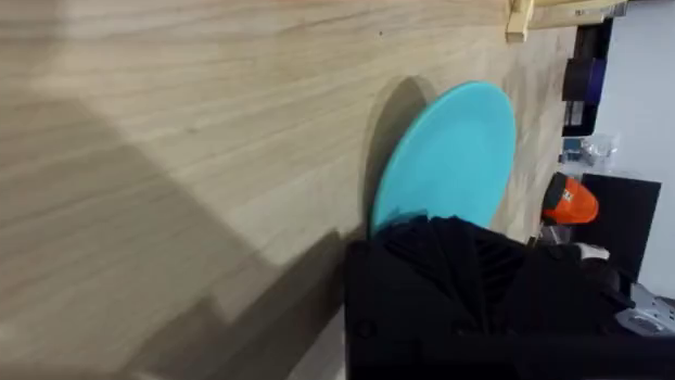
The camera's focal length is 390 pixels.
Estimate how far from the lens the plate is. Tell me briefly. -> It's roughly 17.2 centimeters from the lens.
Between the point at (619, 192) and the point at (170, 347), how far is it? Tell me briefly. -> About 274.3 centimeters, straight-line.
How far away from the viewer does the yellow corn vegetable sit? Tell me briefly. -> This image doesn't seem to have a yellow corn vegetable in it.
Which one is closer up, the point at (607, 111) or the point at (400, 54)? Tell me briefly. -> I'd say the point at (400, 54).
